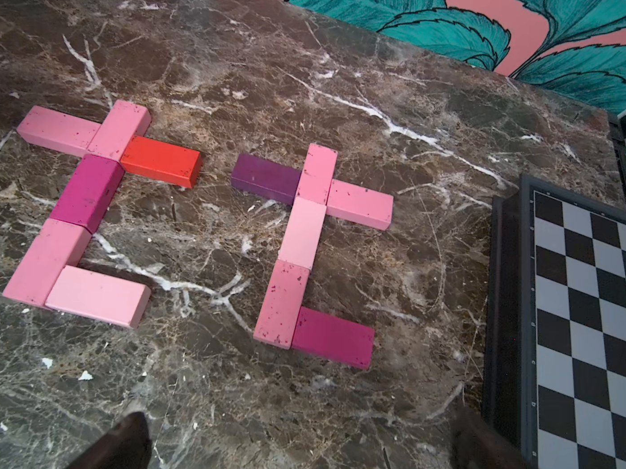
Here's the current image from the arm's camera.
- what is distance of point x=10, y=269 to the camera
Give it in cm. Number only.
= 21.4
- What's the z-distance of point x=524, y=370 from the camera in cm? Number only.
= 21.9
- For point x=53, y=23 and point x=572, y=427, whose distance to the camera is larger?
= point x=53, y=23
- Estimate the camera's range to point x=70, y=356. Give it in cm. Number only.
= 19.9
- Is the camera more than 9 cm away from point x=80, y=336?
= yes
